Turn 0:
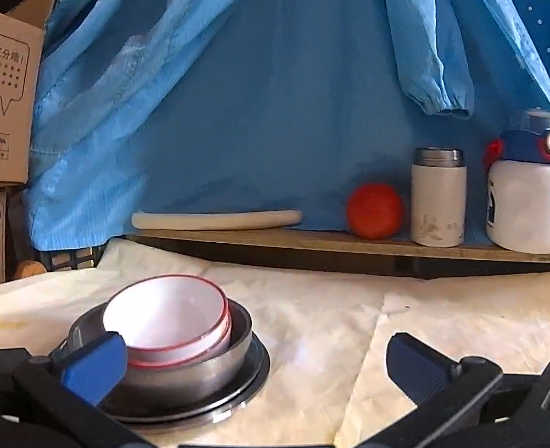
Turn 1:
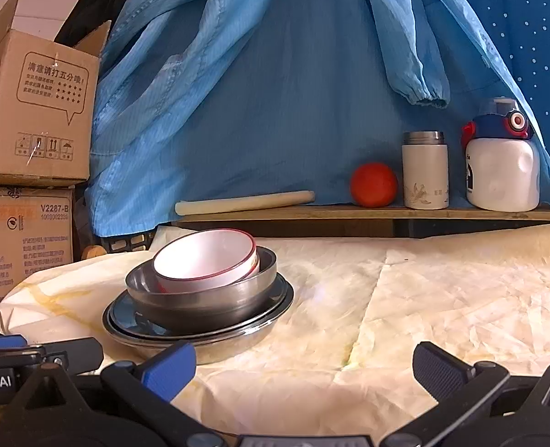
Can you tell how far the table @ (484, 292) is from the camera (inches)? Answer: Close to 11.7 inches.
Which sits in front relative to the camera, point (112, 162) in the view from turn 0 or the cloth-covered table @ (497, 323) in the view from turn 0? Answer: Looks like the cloth-covered table @ (497, 323) in the view from turn 0.
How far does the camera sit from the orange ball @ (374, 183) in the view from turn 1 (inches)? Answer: 18.9 inches.
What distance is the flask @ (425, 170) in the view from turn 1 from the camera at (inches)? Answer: Looks like 17.1 inches.
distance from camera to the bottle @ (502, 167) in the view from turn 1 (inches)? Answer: 14.7 inches or so.
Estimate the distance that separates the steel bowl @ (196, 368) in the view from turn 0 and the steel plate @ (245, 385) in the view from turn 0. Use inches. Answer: roughly 1.6 inches
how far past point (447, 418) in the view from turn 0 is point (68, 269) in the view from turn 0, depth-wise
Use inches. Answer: by 18.9 inches
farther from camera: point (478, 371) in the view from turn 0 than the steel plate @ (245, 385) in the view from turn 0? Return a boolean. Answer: false
